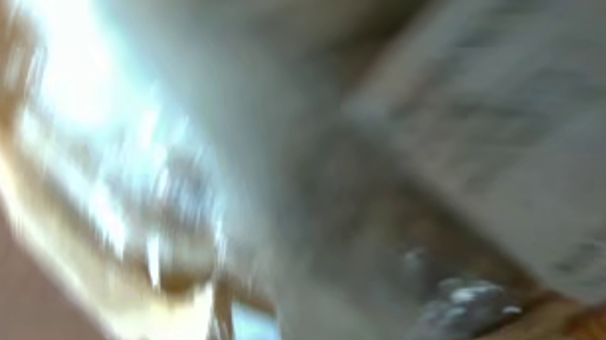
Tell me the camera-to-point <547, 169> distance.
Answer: about 10.1cm
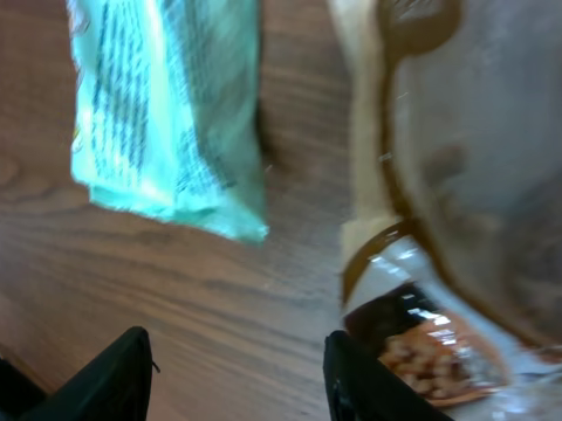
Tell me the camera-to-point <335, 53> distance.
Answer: about 11.9cm
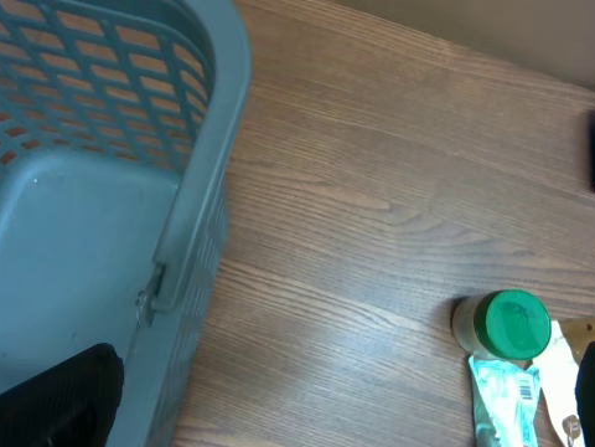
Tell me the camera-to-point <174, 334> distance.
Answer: about 17.9cm
